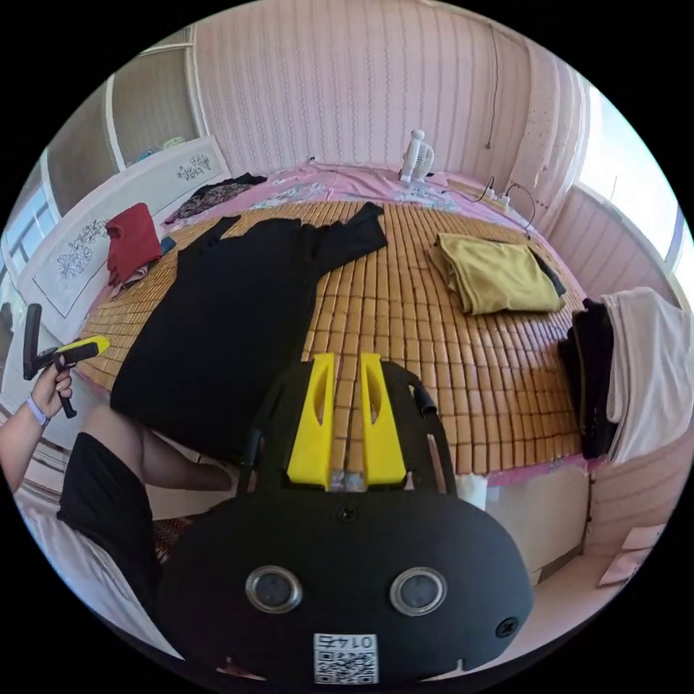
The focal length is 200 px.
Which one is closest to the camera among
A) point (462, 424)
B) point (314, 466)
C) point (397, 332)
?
point (314, 466)

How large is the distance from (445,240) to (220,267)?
0.56m

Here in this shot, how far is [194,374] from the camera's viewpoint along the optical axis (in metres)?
0.28

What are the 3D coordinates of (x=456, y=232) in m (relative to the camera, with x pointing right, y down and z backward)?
(0.337, -0.374, -0.506)

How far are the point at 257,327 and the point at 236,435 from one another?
0.589ft

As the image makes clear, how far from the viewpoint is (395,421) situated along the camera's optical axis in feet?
0.24

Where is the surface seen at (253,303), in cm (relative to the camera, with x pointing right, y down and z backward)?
(-18.0, -9.4, -35.5)

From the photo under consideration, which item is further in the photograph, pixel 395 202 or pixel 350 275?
pixel 395 202

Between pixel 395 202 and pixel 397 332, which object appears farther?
pixel 395 202

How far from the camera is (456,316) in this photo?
0.33 m

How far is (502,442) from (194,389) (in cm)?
47.7

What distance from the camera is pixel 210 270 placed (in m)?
0.43

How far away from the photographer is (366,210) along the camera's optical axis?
0.54 m

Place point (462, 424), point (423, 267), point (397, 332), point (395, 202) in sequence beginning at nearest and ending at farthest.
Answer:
point (462, 424) < point (397, 332) < point (423, 267) < point (395, 202)

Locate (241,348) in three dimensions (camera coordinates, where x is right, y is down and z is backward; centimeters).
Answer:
(-17.4, -0.9, -30.6)

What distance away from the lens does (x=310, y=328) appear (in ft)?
1.07

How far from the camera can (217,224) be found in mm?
607

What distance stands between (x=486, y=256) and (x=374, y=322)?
0.33 m

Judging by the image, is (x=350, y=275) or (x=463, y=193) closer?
(x=350, y=275)

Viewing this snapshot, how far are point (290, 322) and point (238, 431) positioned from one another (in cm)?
18.9

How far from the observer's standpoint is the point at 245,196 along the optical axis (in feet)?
2.71

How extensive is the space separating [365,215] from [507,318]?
0.48 m

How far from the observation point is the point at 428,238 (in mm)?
481
